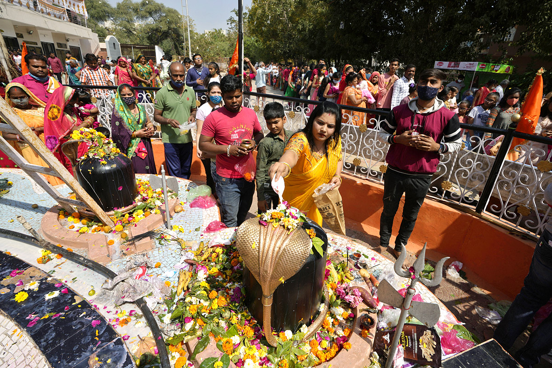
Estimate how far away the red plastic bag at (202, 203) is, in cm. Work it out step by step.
Edge pixels: (190, 203), (216, 202)
Real size: about 34.4 cm
Size in the image = sqrt((216 - 190)^2 + (203 - 202)^2) = 26 px
Focal length: about 280 px
Depth = focal length * real size / size in the image = 280 * 34.4 / 26 = 370.5 cm
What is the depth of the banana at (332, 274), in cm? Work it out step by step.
Edge pixels: (332, 264), (332, 282)
Real size: about 14.1 cm
Size in the image = 282 - 264 = 18 px
Depth = focal length * real size / size in the image = 280 * 14.1 / 18 = 219.3 cm
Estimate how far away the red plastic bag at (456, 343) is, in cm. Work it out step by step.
Edge pixels: (440, 344), (475, 344)
Real size: about 24.3 cm
Size in the image = 475 - 440 = 35 px
Depth = focal length * real size / size in the image = 280 * 24.3 / 35 = 194.4 cm
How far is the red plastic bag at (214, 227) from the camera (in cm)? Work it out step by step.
Edge pixels: (203, 232), (226, 226)
Real size: about 26.3 cm
Size in the image = sqrt((226 - 203)^2 + (232 - 226)^2) = 24 px
Depth = focal length * real size / size in the image = 280 * 26.3 / 24 = 306.8 cm
